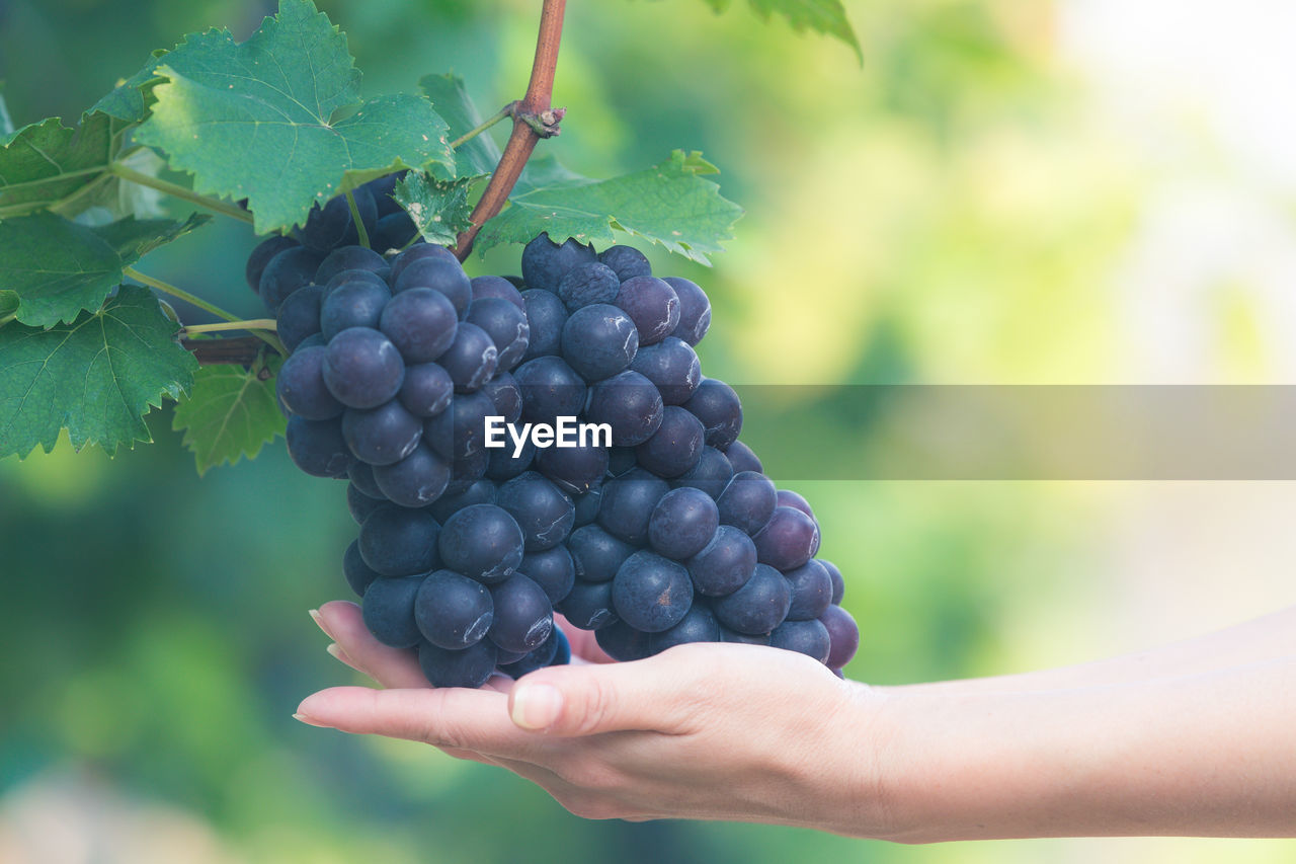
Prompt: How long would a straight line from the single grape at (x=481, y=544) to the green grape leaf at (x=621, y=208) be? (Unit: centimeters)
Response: 11.4

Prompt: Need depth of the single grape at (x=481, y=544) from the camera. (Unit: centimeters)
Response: 37.5

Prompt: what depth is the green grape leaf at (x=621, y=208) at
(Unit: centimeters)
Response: 41.4

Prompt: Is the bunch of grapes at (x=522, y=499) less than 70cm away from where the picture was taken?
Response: yes

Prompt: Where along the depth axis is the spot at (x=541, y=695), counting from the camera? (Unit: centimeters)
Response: 35.6

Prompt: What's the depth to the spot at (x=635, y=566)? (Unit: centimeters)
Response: 40.1

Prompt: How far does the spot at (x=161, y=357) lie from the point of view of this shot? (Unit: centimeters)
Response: 39.2

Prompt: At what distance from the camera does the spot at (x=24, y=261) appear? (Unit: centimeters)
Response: 39.7

